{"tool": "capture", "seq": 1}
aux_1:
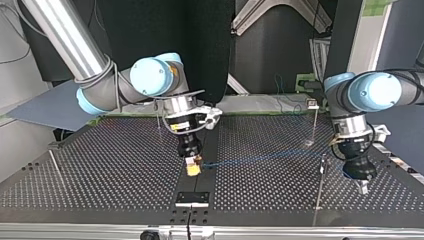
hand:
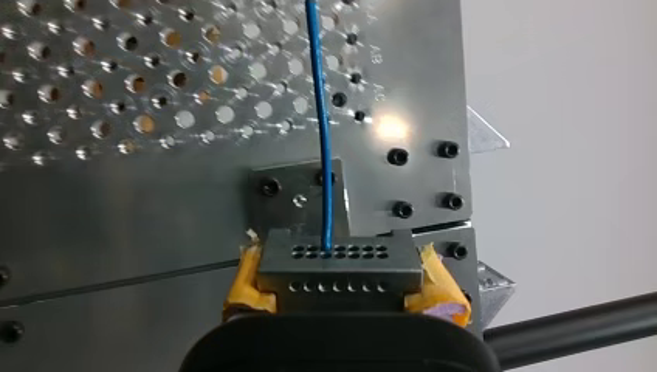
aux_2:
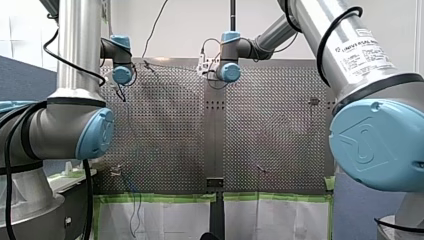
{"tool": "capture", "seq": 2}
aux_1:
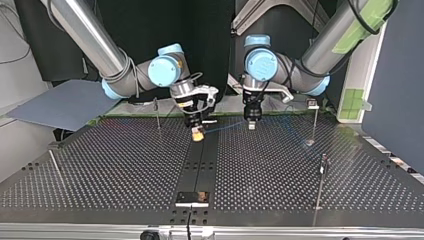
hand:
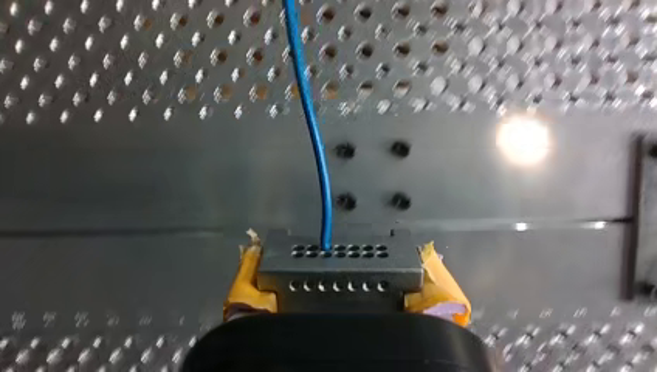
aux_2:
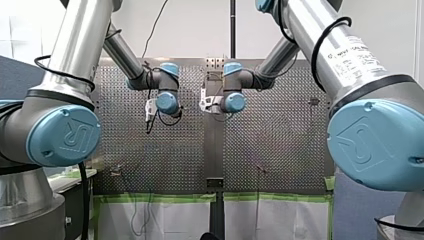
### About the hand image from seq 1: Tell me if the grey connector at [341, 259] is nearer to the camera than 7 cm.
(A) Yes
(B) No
(B) No

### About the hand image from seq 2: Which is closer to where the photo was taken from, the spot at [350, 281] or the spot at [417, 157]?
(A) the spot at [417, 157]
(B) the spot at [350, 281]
(B) the spot at [350, 281]

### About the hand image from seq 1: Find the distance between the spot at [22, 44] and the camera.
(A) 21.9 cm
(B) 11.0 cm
(A) 21.9 cm

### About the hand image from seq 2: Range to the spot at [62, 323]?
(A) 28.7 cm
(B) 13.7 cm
(A) 28.7 cm

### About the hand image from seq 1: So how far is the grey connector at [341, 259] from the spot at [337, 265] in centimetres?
0.3 cm

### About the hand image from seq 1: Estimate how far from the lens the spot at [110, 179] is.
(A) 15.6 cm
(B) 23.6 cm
(B) 23.6 cm

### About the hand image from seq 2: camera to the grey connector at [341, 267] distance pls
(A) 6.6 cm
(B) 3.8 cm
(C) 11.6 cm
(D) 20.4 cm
(C) 11.6 cm

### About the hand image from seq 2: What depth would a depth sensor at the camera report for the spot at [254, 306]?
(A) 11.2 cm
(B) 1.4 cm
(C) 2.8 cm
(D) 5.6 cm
(A) 11.2 cm

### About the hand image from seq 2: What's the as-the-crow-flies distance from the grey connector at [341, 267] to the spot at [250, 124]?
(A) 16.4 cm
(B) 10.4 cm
(A) 16.4 cm

